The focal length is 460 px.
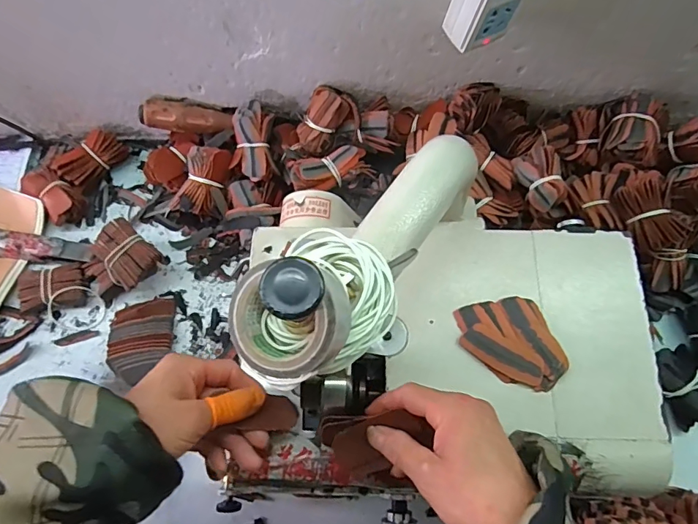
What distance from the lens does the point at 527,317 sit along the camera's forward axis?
15.02 inches

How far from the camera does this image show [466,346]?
379 mm

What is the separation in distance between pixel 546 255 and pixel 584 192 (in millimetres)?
152

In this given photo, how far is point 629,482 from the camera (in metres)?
0.355

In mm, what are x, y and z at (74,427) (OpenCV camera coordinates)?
(-158, 95, 265)

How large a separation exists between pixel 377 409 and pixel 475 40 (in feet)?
1.015

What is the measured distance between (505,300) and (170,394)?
0.269 metres

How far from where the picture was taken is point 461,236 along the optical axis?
1.341ft

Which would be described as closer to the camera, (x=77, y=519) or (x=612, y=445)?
(x=77, y=519)

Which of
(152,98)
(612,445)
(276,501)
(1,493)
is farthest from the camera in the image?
(152,98)

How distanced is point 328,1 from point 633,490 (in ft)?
1.552

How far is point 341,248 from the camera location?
8.65 inches

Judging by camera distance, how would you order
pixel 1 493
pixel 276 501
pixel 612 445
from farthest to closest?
pixel 276 501 > pixel 612 445 > pixel 1 493

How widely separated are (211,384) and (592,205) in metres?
0.431

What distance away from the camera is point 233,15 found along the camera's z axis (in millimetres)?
421

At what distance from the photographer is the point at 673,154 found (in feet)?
1.682

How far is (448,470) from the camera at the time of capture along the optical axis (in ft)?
0.899

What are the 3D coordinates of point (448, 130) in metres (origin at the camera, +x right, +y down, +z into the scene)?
(0.107, -0.141, 0.496)

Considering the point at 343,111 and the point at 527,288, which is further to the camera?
the point at 343,111

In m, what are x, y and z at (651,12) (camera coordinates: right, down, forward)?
(0.281, -0.232, 0.427)

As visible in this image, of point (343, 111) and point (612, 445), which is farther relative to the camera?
point (343, 111)

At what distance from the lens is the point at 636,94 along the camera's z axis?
0.512m

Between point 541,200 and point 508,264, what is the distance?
11.7cm
